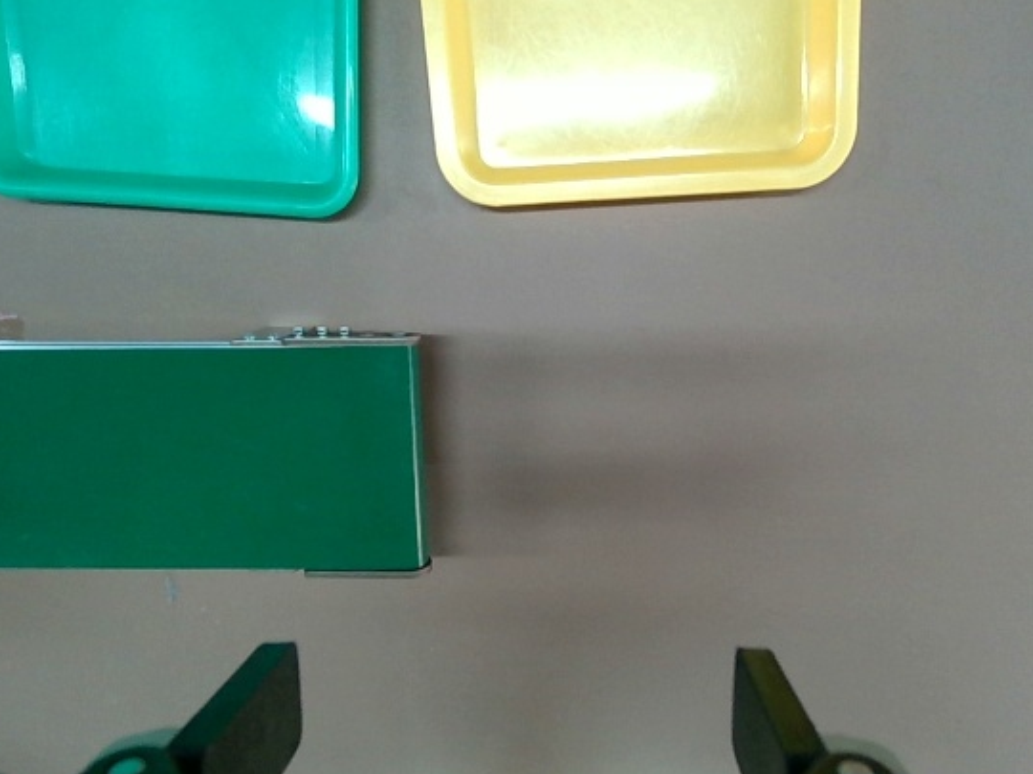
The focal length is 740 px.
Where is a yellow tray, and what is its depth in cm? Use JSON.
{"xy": [609, 67], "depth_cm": 47.7}
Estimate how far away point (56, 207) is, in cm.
49.9
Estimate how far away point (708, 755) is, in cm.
60.0
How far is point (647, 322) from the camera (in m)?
0.516
